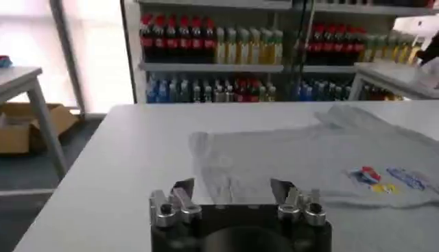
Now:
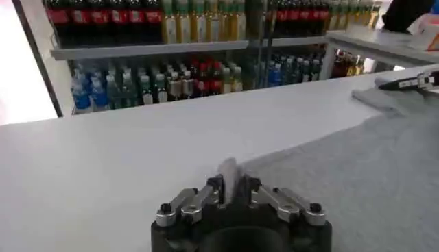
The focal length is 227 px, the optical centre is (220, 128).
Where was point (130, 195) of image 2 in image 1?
[171, 134]
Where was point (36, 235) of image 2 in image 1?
[137, 139]
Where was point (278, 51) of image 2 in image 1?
[313, 76]
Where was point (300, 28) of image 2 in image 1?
[333, 58]
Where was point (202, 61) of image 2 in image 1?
[243, 79]
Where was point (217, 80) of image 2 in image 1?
[254, 95]
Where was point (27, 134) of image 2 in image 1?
[132, 107]
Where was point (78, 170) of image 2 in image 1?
[152, 123]
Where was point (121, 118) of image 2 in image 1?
[173, 106]
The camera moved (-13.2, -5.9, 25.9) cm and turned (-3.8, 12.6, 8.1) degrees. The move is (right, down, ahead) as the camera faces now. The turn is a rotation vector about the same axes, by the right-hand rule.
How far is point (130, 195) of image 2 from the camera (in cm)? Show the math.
Same point in image 1: (171, 134)
Lens distortion: small
With the camera's turn undone = (171, 134) rotated by (3.8, -12.6, -8.1) degrees = (116, 130)
Parallax in y = 130 - 195 = -65 px
Pixels from centre = 130 - 128 = 2 px
Depth = (focal length * move down - pixels from centre * move ahead) / parallax = (227 * (-5.9) - 2 * 25.9) / (-65) = (-1339.3 - 51.8) / (-65) = -1391.1 / (-65) = 21.4 cm
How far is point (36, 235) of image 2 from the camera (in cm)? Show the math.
Same point in image 1: (137, 139)
Lens distortion: small
With the camera's turn undone = (137, 139) rotated by (3.8, -12.6, -8.1) degrees = (77, 141)
Parallax in y = 141 - 235 = -94 px
Pixels from centre = 141 - 128 = 13 px
Depth = (focal length * move down - pixels from centre * move ahead) / parallax = (227 * (-5.9) - 13 * 25.9) / (-94) = (-1339.3 - 336.7) / (-94) = -1676 / (-94) = 17.8 cm
